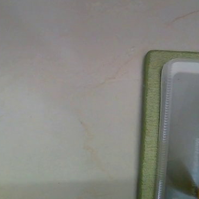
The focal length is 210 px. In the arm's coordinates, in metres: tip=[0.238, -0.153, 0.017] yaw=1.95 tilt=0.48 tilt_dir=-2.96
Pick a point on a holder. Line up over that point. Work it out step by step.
Holder: at (148, 142)
Going straight down, the gripper lands at: (90, 185)
Error right in the picture ≈ 0.027 m
Error up in the picture ≈ 0.019 m
Picture right, in the arm's axes = (cos(yaw), sin(yaw)) = (cos(1.95), sin(1.95)) = (-0.370, 0.929)
Picture up, in the arm's axes = (-sin(yaw), cos(yaw)) = (-0.929, -0.370)
Move = error right × picture right + error up × picture up = 0.027 × (-0.370, 0.929) + 0.019 × (-0.929, -0.370) = (-0.028, 0.018) m
New position = tip + move = (0.238, -0.153) + (-0.028, 0.018) = (0.210, -0.135) m
Length of the move = √((-0.028)² + 0.018²) = 0.033 m
Lined up before moving (within 0.02 m)? 0.033 ≥ 0.02, so no
